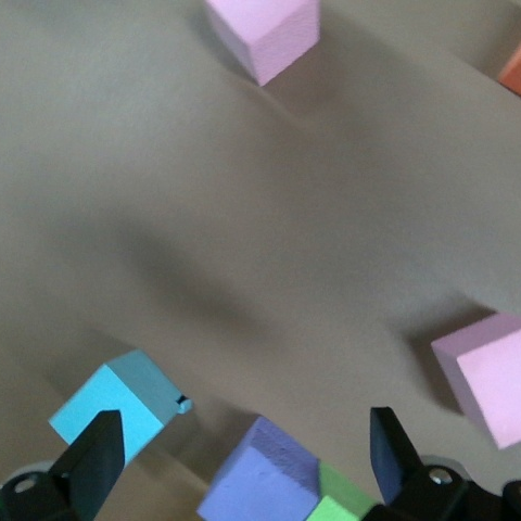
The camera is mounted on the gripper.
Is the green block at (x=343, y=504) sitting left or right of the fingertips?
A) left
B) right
B)

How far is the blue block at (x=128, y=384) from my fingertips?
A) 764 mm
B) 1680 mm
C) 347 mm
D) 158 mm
D)

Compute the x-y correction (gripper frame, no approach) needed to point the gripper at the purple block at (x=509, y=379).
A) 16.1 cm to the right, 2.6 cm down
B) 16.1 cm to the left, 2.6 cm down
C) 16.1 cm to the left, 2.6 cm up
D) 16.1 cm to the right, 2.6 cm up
A)

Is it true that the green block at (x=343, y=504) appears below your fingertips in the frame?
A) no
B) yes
B)

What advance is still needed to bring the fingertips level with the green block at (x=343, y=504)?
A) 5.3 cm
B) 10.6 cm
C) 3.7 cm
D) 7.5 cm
B)

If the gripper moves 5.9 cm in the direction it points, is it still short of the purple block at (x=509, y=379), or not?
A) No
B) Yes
B)

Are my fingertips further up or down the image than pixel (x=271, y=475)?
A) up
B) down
A)

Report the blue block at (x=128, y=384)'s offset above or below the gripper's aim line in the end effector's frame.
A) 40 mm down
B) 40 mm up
A)

